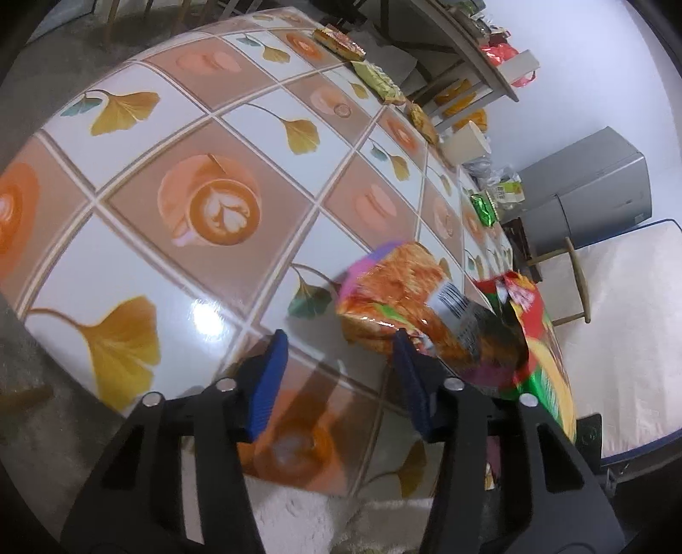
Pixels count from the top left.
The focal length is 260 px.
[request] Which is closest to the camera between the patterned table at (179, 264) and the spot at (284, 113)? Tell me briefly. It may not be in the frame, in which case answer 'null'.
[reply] The patterned table at (179, 264), by the look of it.
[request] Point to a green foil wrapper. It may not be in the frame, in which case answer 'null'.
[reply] (484, 207)
